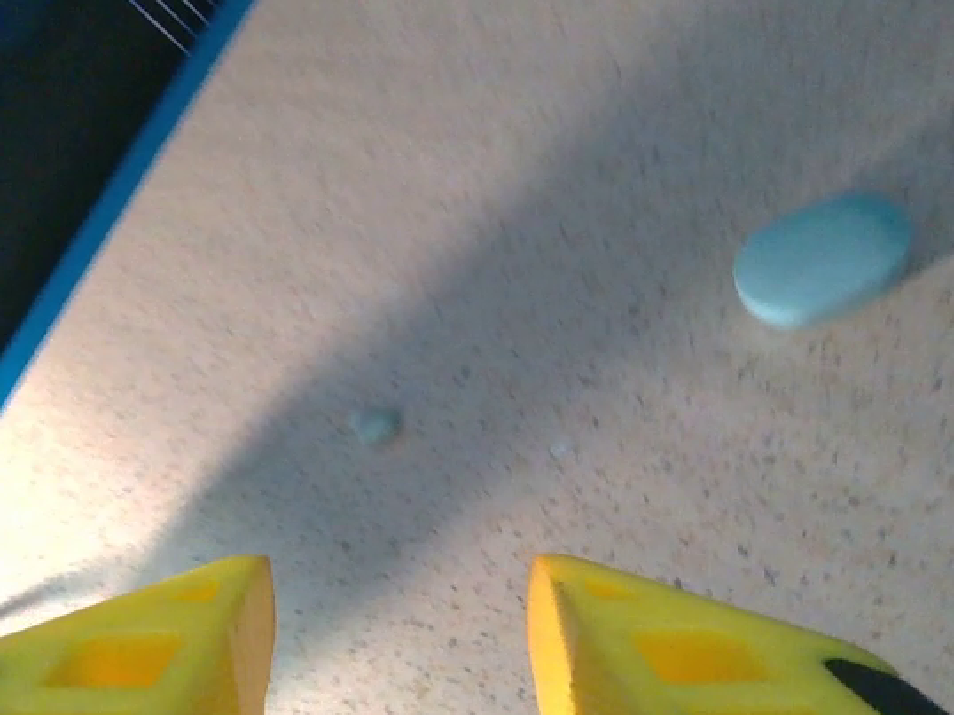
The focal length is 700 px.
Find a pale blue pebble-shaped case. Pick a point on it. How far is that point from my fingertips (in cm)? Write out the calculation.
Where the fingertips would meet: at (399, 591), depth ≈ 9.3 cm
Pale blue pebble-shaped case: at (834, 254), depth ≈ 25.0 cm
Forward = object depth - fingertip depth = 25.0 - 9.3 = 15.7 cm
Right of the fingertips ≈ 16.1 cm
Down from the fingertips ≈ -6.3 cm
Total distance = sqrt(forward^2 + right^2 + down^2) = sqrt(15.7^2 + 16.1^2 + (-6.3)^2) = 23.4 cm
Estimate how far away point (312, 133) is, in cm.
50.2
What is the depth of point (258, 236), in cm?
48.7
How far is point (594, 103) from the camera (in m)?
0.37
